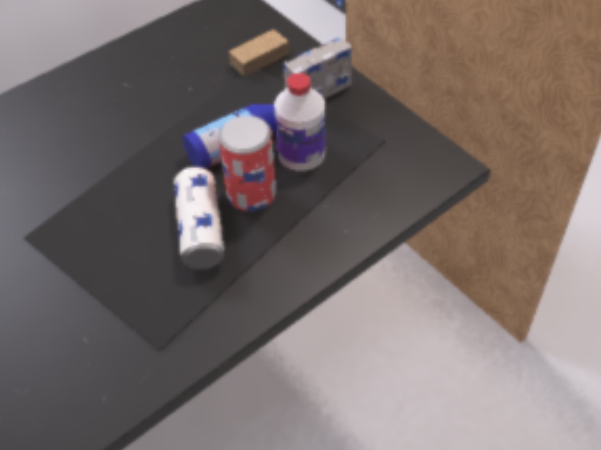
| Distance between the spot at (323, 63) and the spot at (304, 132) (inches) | 5.8 |
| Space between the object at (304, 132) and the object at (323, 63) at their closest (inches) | 2.0 |
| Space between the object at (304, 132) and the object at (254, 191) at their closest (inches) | 1.4 |
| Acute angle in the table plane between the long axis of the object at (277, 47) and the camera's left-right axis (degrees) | 38 |
